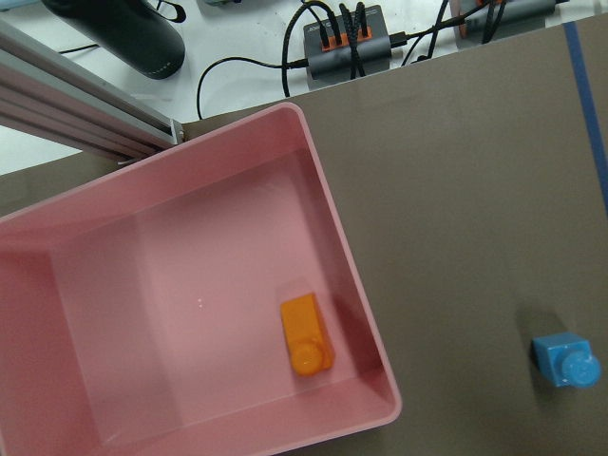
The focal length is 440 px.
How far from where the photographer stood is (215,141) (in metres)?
0.346

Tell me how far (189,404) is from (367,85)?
356mm

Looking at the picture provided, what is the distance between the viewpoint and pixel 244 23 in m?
0.558

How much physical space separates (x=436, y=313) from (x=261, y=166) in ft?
0.706

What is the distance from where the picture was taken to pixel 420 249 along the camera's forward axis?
403 mm

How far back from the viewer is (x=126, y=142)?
15.20 inches

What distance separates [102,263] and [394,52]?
0.400 metres

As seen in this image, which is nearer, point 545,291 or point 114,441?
point 545,291

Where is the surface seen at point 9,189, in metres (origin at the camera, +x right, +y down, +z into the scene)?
(-0.328, -0.041, 0.485)

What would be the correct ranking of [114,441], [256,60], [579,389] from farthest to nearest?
1. [256,60]
2. [114,441]
3. [579,389]

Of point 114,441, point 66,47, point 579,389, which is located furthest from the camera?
point 66,47

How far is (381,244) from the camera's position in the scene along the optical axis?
1.343 feet

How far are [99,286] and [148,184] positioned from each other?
0.463 feet

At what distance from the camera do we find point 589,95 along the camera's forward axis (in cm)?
38.3

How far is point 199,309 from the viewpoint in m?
0.437

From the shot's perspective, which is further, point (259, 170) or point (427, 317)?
point (259, 170)

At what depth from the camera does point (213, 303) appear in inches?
17.11

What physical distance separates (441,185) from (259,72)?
28.1cm

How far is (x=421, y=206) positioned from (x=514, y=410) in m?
0.196

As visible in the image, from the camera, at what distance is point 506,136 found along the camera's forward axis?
394 mm

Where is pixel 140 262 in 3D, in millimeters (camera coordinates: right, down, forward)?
(-169, 37, 450)

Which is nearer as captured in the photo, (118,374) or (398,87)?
(398,87)

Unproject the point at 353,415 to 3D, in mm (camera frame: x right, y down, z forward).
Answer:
(36, 141, 327)
